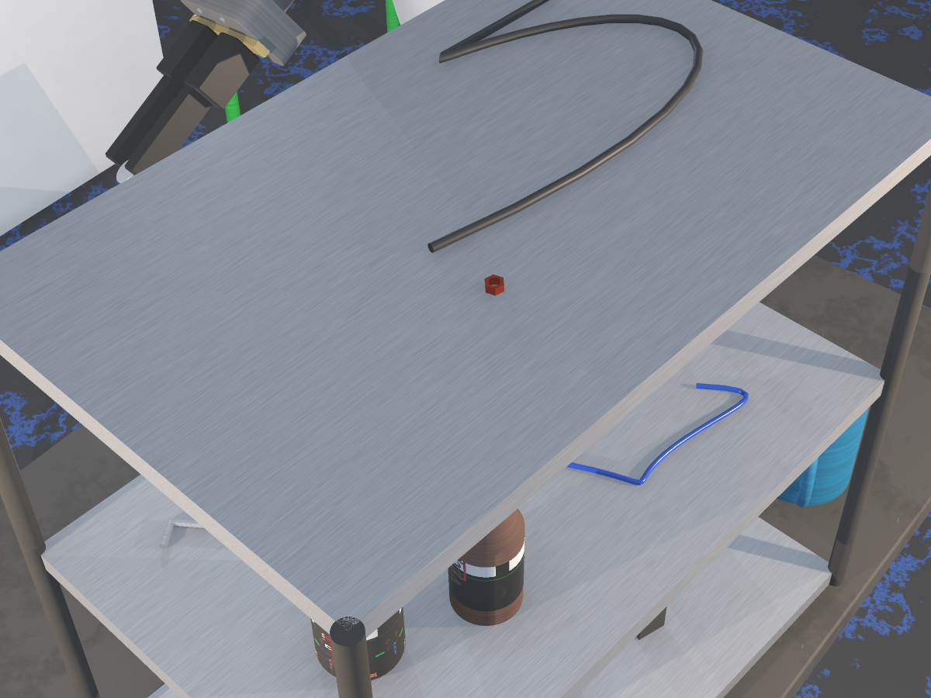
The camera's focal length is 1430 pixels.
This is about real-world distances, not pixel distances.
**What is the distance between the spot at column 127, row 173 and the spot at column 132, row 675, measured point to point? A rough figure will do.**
39 centimetres

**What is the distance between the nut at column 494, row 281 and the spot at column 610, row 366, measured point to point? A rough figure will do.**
8 centimetres

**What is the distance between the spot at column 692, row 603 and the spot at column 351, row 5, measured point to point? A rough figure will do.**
254 centimetres

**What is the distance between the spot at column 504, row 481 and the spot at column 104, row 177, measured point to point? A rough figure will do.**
246 centimetres

